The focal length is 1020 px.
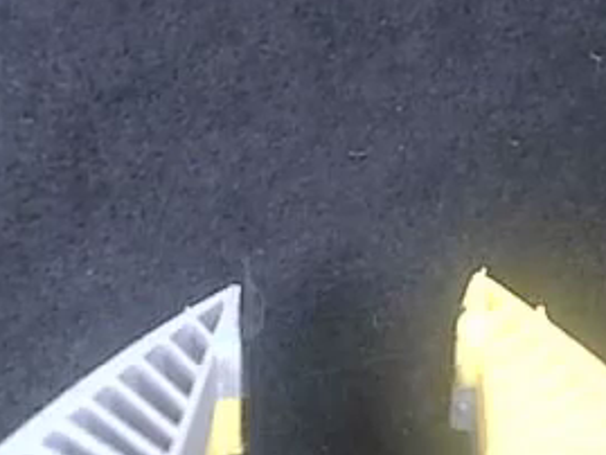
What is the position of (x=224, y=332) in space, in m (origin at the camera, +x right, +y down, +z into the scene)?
(-0.009, 0.012, 0.121)

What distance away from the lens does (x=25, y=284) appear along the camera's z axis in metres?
0.14

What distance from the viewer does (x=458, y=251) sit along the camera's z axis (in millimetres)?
150

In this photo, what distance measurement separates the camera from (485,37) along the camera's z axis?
147 mm

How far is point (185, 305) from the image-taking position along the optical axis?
0.14 m

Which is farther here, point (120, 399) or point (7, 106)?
point (7, 106)

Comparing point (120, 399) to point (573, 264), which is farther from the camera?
point (573, 264)

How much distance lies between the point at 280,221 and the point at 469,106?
0.03m

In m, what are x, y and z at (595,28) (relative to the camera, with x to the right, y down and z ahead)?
(0.044, -0.030, 0.150)

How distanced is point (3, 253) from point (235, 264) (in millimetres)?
31

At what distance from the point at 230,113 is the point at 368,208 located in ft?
0.08

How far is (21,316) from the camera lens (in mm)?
141

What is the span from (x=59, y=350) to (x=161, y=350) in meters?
0.03

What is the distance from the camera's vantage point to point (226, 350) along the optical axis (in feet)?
0.39

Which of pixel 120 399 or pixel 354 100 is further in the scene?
pixel 354 100

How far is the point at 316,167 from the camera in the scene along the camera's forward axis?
145 millimetres

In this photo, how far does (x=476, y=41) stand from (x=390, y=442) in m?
0.06

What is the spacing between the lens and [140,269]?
0.469 ft

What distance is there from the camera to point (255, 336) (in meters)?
0.15

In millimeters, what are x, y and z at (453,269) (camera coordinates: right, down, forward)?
(22, 6, 150)

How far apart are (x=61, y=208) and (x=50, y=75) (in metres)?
0.02
